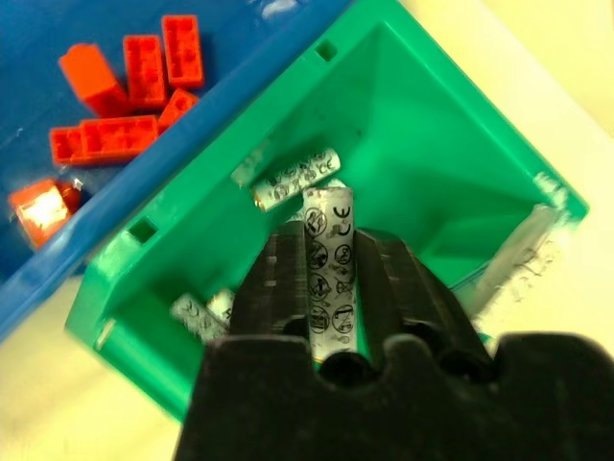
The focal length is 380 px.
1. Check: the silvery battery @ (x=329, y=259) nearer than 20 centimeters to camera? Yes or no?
yes
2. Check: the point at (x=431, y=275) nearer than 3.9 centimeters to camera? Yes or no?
no
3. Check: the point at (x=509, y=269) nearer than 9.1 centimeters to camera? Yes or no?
no
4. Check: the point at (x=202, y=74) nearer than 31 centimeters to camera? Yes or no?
yes
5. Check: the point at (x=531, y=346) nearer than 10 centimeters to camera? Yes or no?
yes
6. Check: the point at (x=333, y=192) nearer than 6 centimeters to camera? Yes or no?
no
